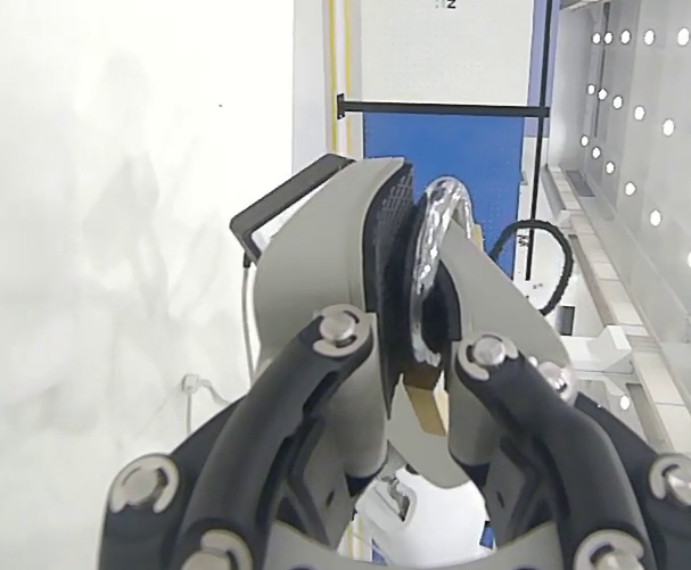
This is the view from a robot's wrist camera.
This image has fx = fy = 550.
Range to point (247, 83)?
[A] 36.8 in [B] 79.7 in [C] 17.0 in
[C] 17.0 in
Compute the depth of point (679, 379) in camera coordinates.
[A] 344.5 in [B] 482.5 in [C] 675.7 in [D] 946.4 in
[A] 344.5 in
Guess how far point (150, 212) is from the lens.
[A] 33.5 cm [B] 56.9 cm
[A] 33.5 cm
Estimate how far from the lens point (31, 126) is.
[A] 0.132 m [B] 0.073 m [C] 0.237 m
[C] 0.237 m
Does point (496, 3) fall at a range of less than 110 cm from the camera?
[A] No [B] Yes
[A] No
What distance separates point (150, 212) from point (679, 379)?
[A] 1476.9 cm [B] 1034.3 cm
[B] 1034.3 cm
